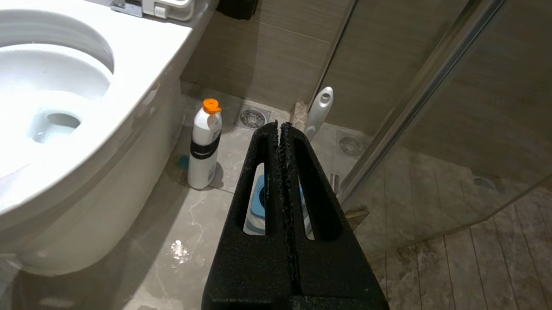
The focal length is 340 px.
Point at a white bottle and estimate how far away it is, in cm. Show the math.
Position in the image: (204, 146)
Edges: (190, 141), (218, 145)
Span in the image = √((218 − 190)² + (145 − 141)²) = 28 px
True span ≈ 6.4 cm
Depth = focal length × true span ÷ span in the image = 340 × 6.4 ÷ 28 = 77.7 cm
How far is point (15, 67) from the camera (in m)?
0.611
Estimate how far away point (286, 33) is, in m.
0.925
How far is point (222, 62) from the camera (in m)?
1.050
